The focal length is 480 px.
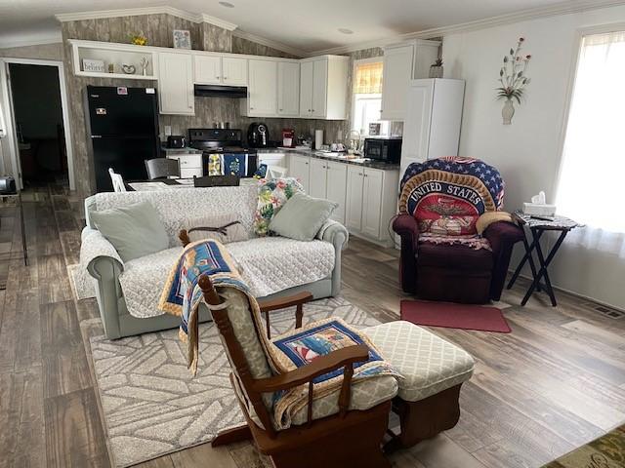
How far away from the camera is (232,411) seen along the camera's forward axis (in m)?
2.38

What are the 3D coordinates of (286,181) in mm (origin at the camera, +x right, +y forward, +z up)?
(-219, 4035, 443)

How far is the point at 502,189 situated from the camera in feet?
13.5

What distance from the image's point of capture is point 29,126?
967 centimetres

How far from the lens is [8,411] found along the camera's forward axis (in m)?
2.37

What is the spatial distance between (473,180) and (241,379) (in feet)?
10.4

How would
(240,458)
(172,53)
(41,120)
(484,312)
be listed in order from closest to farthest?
(240,458) < (484,312) < (172,53) < (41,120)

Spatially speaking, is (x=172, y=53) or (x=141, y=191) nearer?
(x=141, y=191)

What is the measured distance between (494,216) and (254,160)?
3.78 m

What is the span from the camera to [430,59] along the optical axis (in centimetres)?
510

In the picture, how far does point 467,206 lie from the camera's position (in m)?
4.14

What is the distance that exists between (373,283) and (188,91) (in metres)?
4.09

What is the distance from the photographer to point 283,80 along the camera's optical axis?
7.27 metres

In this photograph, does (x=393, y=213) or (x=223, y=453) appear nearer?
(x=223, y=453)

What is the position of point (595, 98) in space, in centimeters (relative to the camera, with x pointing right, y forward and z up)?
(222, 373, 106)

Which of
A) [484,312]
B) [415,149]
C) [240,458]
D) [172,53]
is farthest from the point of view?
[172,53]

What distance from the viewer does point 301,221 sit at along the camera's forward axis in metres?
3.77

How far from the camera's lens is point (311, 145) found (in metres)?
7.41

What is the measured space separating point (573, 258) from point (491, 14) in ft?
7.57

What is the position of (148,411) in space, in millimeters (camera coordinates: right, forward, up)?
(-813, 2365, -886)

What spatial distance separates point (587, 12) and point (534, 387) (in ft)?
9.60

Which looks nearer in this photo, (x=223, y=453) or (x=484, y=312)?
(x=223, y=453)

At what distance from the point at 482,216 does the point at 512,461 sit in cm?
230
